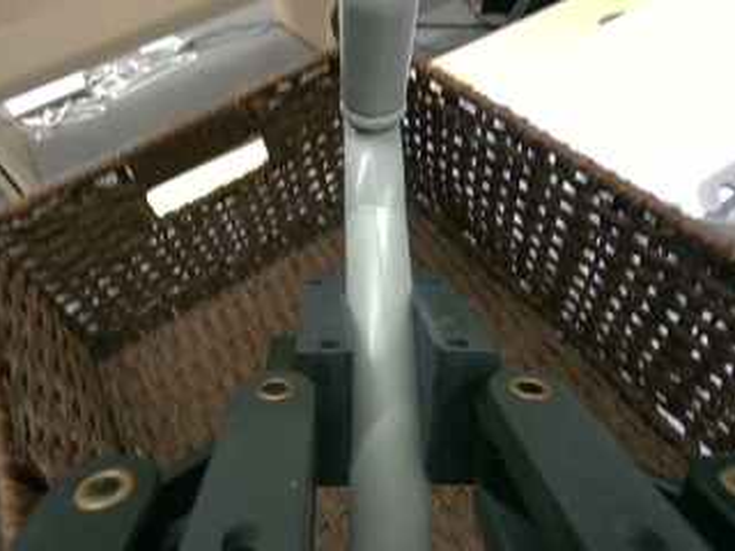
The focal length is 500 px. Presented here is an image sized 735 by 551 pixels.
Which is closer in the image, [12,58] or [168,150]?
[168,150]

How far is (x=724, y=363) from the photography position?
0.694 feet

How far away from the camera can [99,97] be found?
188.2cm

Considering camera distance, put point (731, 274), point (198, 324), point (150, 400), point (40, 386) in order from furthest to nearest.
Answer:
point (198, 324)
point (150, 400)
point (40, 386)
point (731, 274)

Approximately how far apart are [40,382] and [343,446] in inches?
7.79

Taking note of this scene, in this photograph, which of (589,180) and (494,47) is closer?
(589,180)

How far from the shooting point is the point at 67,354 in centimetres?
26.2

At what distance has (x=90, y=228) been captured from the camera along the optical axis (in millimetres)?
272

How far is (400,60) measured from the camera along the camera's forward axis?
4.69 inches

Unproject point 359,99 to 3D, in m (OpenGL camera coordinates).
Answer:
(-0.002, 0.047, -0.135)

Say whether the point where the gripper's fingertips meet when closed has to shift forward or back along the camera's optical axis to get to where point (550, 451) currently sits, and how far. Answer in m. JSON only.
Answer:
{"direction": "back", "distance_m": 0.054}

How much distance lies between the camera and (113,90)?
1905 millimetres

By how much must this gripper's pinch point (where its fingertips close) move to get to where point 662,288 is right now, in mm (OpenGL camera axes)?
(123, 2, -104)

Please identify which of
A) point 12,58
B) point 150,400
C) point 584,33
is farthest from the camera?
point 12,58

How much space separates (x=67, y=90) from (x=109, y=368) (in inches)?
81.45

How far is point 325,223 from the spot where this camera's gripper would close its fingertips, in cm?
26.3

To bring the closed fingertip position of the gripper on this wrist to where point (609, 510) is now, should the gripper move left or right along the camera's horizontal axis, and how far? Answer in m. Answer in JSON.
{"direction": "right", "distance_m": 0.023}

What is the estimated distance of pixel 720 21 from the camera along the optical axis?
0.499 m

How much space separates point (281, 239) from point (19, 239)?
0.542 ft

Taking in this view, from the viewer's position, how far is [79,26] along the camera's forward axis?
126.3 centimetres

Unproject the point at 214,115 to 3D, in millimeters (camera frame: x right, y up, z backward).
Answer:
(-88, 92, -280)

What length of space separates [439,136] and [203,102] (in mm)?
1700

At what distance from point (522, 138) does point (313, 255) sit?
16.4 centimetres

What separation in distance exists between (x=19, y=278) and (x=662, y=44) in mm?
563

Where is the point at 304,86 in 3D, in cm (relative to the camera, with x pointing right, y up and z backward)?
(-3.9, 11.6, -30.3)

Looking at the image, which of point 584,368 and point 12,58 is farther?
point 12,58

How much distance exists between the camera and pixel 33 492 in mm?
168
